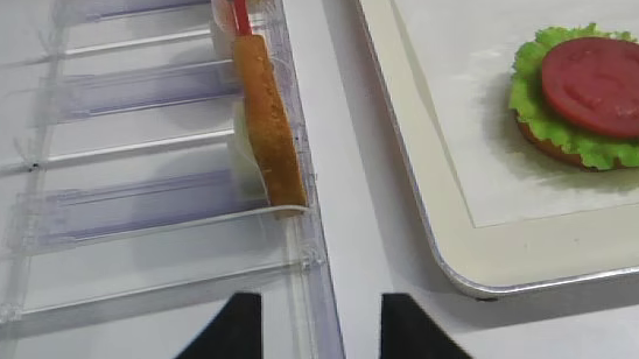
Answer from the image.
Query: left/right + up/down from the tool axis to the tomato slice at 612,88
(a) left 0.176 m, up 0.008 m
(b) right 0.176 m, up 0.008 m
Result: b
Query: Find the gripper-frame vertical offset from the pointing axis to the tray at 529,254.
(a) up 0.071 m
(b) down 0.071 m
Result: b
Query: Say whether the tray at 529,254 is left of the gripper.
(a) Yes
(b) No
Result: b
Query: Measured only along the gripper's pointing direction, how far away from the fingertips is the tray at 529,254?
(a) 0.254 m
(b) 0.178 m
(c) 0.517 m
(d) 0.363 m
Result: b
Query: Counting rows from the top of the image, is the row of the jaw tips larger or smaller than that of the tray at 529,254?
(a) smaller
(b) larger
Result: b
